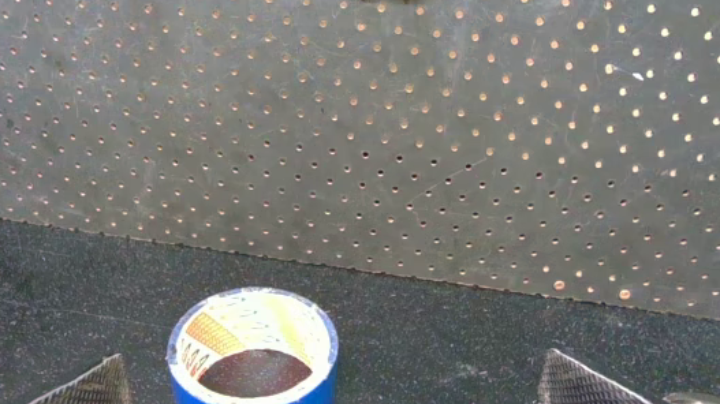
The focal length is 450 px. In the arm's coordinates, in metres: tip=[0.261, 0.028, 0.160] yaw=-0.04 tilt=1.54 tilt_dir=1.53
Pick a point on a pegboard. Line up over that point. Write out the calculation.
Pegboard: at (496, 134)
Going straight down, the gripper lands: below the image
Offset right in the image ≈ 0.113 m
Offset up in the image ≈ 0.240 m
Image right, in the arm's axes = (cos(yaw), sin(yaw)) = (cos(-0.04), sin(-0.04)) = (0.999, -0.040)
Image up, in the arm's axes = (-sin(yaw), cos(yaw)) = (0.040, 0.999)
Move = offset right · image right + offset up · image up = 0.113 · (0.999, -0.040) + 0.240 · (0.040, 0.999) = (0.122, 0.235) m
New position = tip + move = (0.261, 0.028) + (0.122, 0.235) = (0.383, 0.263) m
Distance to move = √(0.122² + 0.235²) = 0.265 m
Lined up to begin with (within 0.02 m)? 0.265 ≥ 0.02, so no
